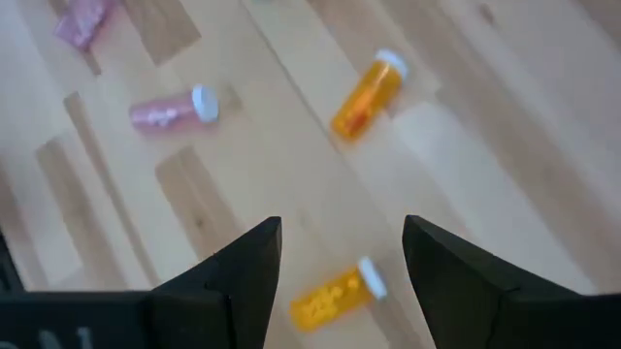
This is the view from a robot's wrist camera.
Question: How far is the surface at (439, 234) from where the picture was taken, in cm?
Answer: 8.8cm

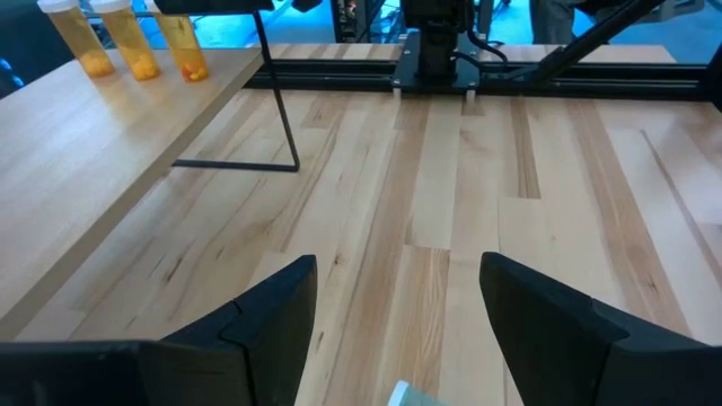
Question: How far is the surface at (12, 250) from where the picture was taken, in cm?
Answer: 18.1cm

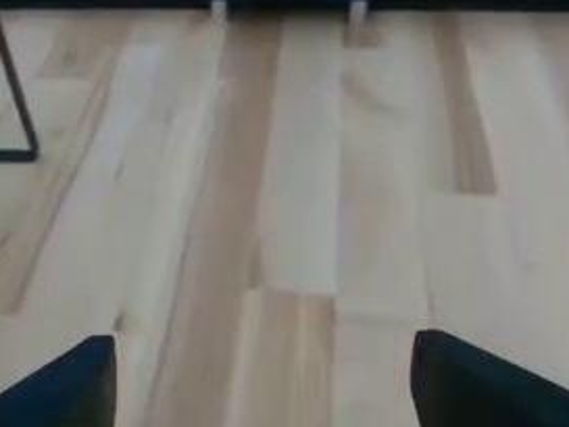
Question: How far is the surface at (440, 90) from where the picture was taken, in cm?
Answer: 47.5cm

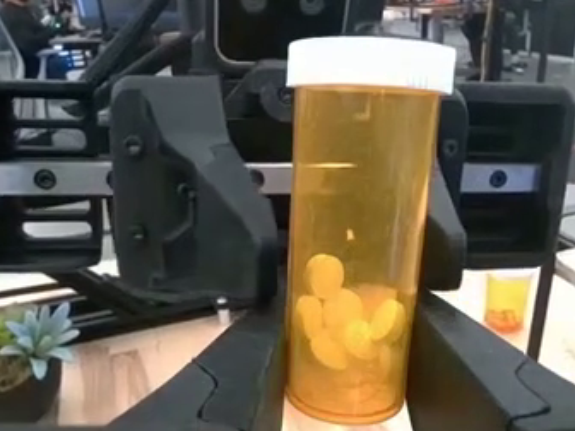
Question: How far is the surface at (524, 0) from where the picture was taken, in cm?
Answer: 445.9cm

